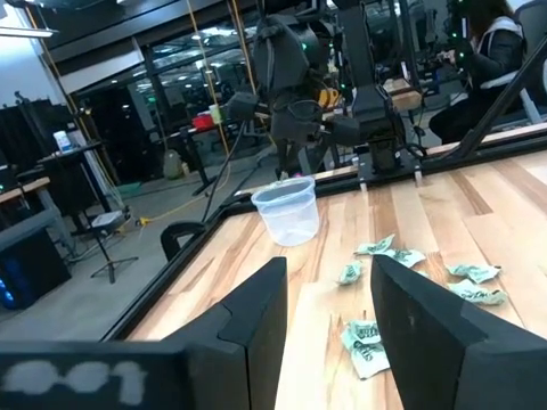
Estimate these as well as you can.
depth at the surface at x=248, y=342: 6.0cm
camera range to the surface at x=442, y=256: 43.2cm
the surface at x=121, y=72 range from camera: 471.8cm
